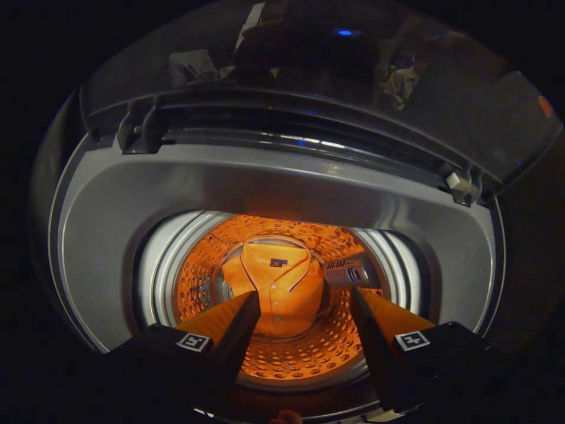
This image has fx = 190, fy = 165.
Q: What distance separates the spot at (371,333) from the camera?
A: Approx. 7.6 centimetres.
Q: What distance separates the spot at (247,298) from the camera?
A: Approx. 14.0 centimetres.
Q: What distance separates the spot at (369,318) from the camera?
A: Approx. 9.3 centimetres.
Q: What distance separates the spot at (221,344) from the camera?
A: Approx. 6.9 centimetres.
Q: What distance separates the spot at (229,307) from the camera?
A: Approx. 11.9 centimetres.
